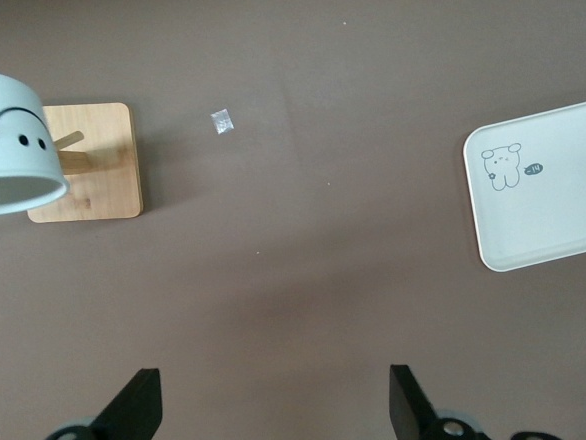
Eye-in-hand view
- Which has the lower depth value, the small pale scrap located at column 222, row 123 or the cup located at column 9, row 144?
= cup
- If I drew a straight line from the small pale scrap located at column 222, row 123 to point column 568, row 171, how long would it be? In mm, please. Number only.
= 510
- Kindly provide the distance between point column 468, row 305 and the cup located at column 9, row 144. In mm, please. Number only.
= 594
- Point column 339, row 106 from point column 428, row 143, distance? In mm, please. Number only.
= 139
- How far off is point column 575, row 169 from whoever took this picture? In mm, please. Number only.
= 559
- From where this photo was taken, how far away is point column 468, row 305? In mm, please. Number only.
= 588
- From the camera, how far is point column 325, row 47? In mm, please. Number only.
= 536
